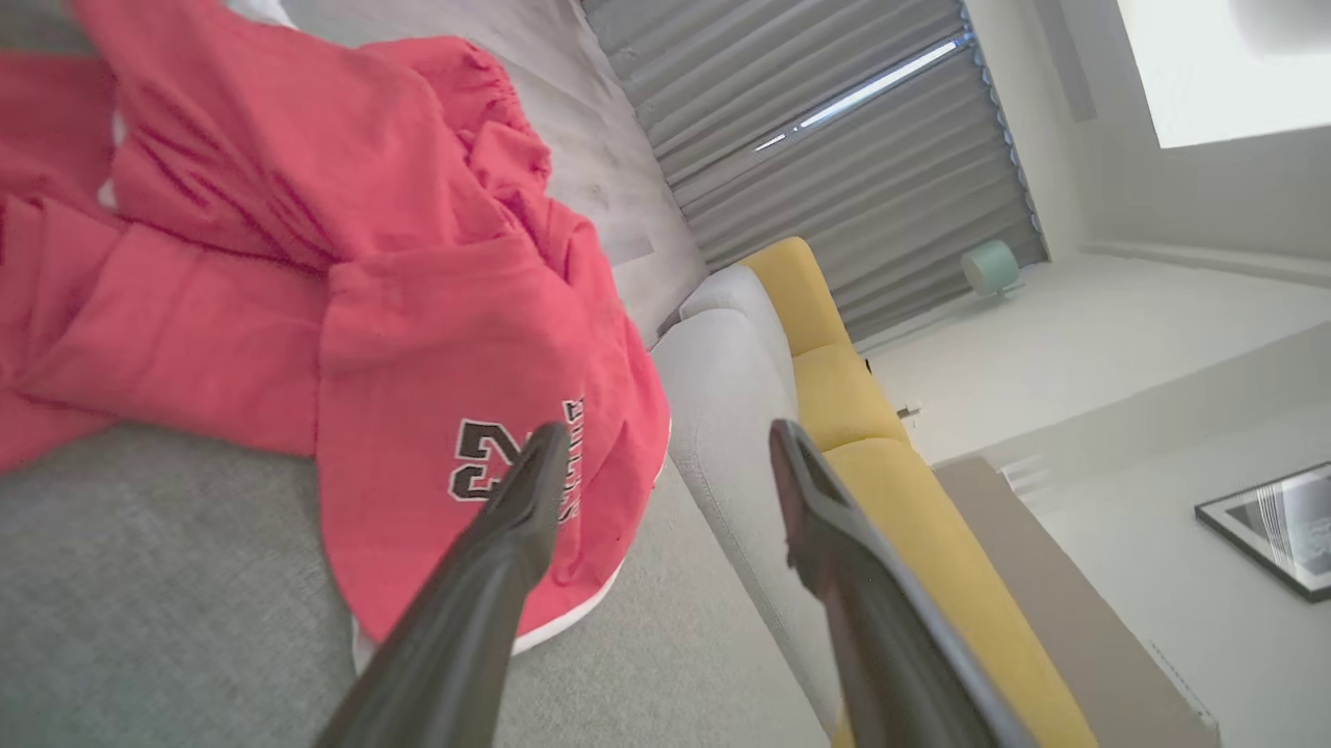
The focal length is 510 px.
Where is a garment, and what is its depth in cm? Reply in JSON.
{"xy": [335, 299], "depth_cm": 12.4}
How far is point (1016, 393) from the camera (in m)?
2.034
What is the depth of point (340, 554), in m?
0.148
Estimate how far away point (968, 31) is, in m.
2.882
